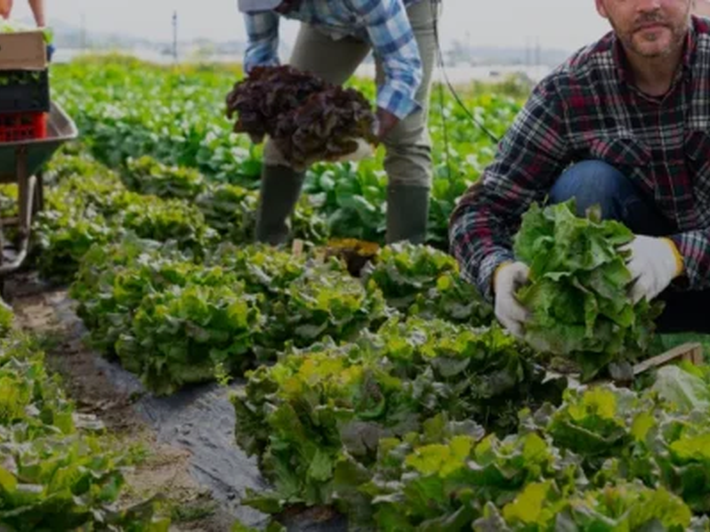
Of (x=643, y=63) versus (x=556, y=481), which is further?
(x=643, y=63)

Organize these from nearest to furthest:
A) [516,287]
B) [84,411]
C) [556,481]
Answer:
1. [556,481]
2. [516,287]
3. [84,411]

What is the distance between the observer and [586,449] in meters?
3.26

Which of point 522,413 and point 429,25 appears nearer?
point 522,413

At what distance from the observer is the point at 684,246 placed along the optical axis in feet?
13.0

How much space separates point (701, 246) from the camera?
13.0 ft

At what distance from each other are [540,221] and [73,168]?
27.9ft

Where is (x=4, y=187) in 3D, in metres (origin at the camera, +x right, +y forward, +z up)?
(-2.43, 10.81, 0.54)

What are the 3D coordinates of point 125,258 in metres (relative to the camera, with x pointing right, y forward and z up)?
(-0.99, 6.72, 0.03)

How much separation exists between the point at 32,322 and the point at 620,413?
476cm

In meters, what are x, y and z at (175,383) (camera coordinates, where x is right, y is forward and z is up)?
(-0.65, 5.62, -0.43)

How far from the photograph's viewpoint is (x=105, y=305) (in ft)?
20.6

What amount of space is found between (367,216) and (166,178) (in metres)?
2.27

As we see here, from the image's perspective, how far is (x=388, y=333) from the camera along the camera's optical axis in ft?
15.1

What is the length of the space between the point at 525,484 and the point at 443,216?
4852 millimetres

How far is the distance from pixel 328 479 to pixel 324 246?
12.1ft

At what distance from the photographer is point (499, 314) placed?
395cm

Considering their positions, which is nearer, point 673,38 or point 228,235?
point 673,38

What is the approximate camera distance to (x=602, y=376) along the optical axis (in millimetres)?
4064

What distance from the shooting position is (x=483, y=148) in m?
9.95

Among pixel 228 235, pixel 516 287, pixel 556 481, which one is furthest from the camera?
pixel 228 235

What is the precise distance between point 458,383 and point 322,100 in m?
2.71

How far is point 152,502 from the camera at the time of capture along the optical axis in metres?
3.71
